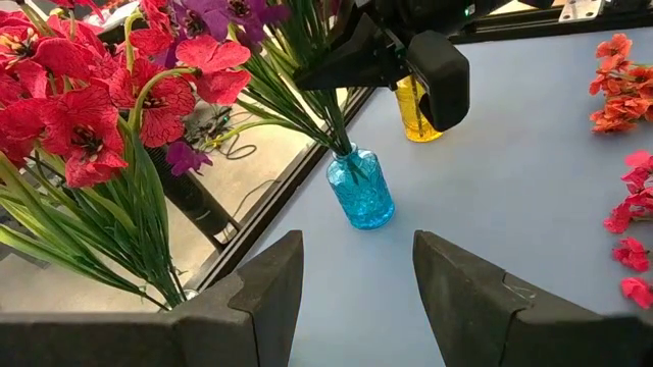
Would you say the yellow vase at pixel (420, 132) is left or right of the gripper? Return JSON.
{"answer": "right"}
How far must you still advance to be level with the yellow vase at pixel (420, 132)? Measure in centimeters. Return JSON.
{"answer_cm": 38.8}
